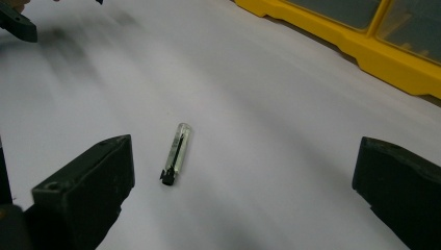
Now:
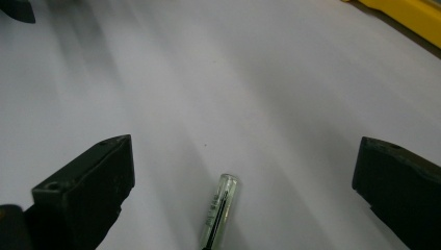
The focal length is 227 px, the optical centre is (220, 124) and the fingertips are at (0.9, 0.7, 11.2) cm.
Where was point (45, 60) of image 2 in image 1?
[38, 76]
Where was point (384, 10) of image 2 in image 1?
[285, 19]
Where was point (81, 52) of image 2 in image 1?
[68, 68]
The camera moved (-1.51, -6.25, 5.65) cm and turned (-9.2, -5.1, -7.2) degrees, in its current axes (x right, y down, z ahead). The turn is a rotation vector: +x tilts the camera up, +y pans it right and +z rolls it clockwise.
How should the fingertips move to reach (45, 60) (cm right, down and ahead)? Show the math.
Same point in image 1: (38, 76)
Lens distortion: small
Corrected for the turn = (38, 76) rotated by (9.2, 5.1, 7.2) degrees = (70, 19)
Disparity in y = 19 − 60 = -41 px
Pixels from centre = 19 − 124 = -105 px
Depth = (focal length × move down − pixels from centre × move ahead) / disparity = (227 × (-6.25) − (-105) × 5.65) / (-41) = (-1418.75 − (-593.25)) / (-41) = -825.5 / (-41) = 20.1 cm
Right of the camera = (x − centre x) × depth / focal length = (45 − 220) × 20.1 / 227 = -15.5 cm
Down from the camera = (y − centre y) × depth / focal length = (60 − 124) × 20.1 / 227 = -5.7 cm
From the fingertips = (right, down, depth) − fingertips = (-15.5, -5.7, 20.1) − (0.9, 0.7, 11.2) = (-16.4, -6.4, 8.9) cm
Between the fingers? no
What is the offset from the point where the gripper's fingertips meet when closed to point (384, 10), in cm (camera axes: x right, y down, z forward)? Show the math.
Same point in image 1: (285, 19)
Lens distortion: small
Corrected for the turn = (285, 19) rotated by (9.2, 5.1, 7.2) degrees = (332, -22)
Disparity in x = 332 − 384 = -52 px
Pixels from centre = 332 − 220 = 112 px
Depth = (focal length × move right − pixels from centre × move ahead) / disparity = (227 × (-1.51) − 112 × 5.65) / (-52) = (-342.77 − 632.8) / (-52) = -975.57 / (-52) = 18.8 cm
Right of the camera ≈ 13.8 cm
Down from the camera ≈ -9.5 cm
From the fingertips = (right, down, depth) − fingertips = (13.8, -9.5, 18.8) − (0.9, 0.7, 11.2) = (12.9, -10.2, 7.6) cm
Between the fingers? no
